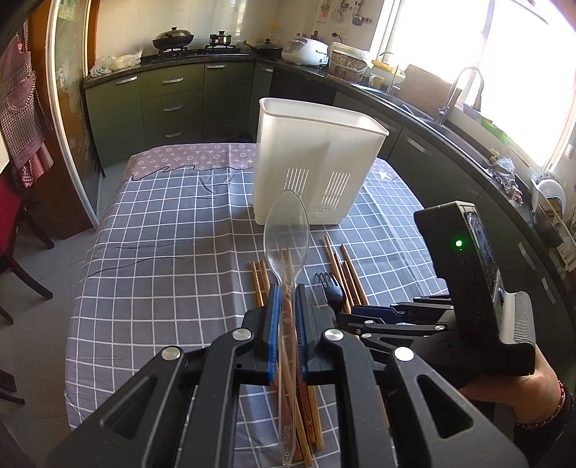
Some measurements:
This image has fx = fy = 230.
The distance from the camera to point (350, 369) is 6 cm.
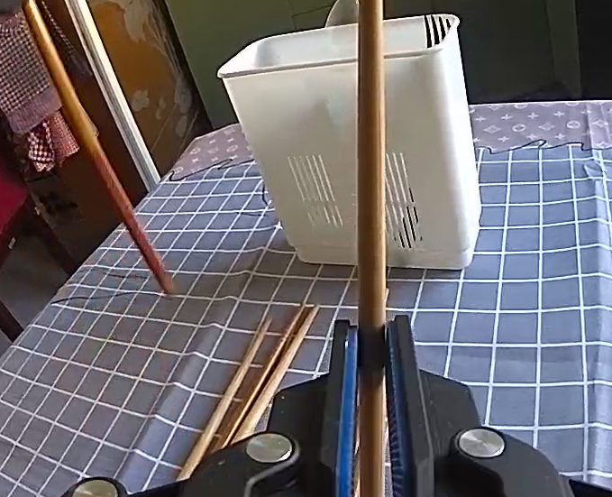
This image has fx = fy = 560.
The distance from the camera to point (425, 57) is 27 cm.
